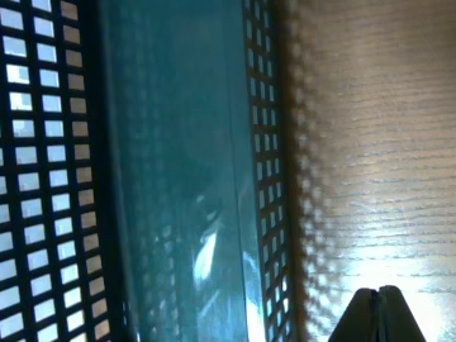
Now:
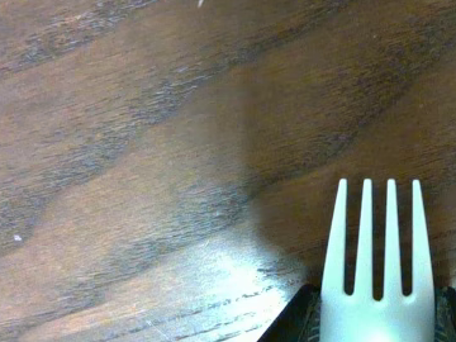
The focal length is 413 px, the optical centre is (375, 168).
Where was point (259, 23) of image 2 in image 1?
out of view
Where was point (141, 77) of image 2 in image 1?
out of view
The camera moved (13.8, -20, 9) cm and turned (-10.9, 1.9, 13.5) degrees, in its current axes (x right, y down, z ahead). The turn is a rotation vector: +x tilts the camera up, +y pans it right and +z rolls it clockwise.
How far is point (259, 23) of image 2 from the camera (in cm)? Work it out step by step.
In image 1: out of view, so can't triangulate
Depth by eye ~ 7.9 cm
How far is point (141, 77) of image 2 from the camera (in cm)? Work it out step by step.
In image 1: out of view, so can't triangulate
Depth by eye ~ 8.2 cm
